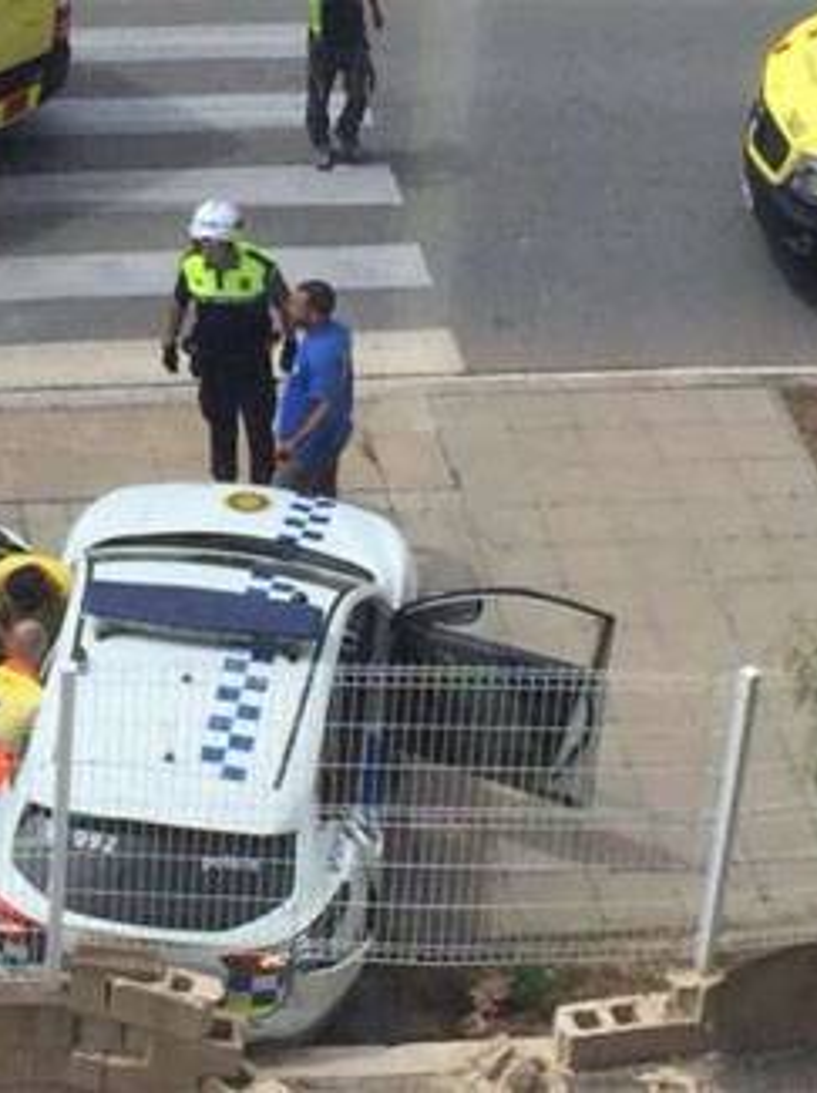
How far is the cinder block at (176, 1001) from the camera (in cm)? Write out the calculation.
Endpoints: (106, 1005), (227, 1018)
Real size: about 39.9 cm
Size in the image = sqrt((227 - 106)^2 + (1018 - 1005)^2) = 122 px
Focal length: about 3270 px
Depth = focal length * real size / size in the image = 3270 * 39.9 / 122 = 1069.5 cm
